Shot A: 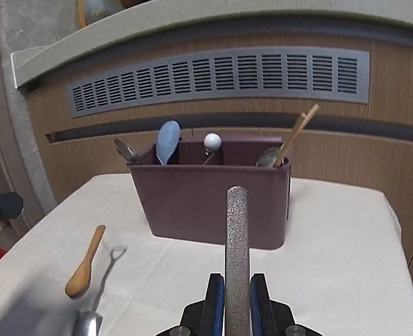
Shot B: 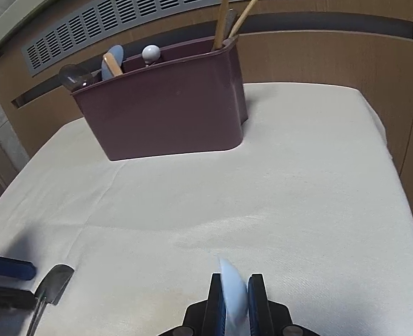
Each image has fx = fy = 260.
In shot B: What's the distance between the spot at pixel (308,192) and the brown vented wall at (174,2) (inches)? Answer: The distance of the spot at pixel (308,192) from the brown vented wall at (174,2) is about 13.2 in.
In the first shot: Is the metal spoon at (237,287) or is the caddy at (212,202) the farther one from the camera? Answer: For the metal spoon at (237,287) versus the caddy at (212,202), the deeper object is the caddy.
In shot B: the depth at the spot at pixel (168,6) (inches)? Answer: The camera's distance to the spot at pixel (168,6) comes out to 13.7 in.
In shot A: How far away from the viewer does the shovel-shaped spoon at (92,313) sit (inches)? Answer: The shovel-shaped spoon at (92,313) sits 8.9 in from the camera.
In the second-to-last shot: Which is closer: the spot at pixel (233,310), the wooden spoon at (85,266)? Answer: Looking at the spot at pixel (233,310) and the wooden spoon at (85,266), the camera sits closer to the spot at pixel (233,310).
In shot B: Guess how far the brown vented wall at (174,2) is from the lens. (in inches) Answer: From where the picture was taken, the brown vented wall at (174,2) is about 13.4 in away.
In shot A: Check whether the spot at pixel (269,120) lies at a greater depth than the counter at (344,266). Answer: Yes.
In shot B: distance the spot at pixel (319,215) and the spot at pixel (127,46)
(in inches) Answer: The spot at pixel (319,215) and the spot at pixel (127,46) are 16.1 in apart.
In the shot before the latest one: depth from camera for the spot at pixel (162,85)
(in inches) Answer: Relative to the camera, the spot at pixel (162,85) sits at a depth of 17.5 in.
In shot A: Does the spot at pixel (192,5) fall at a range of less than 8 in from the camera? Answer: No.
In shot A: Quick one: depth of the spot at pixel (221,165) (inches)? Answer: Measured from the camera, the spot at pixel (221,165) is 13.1 in away.
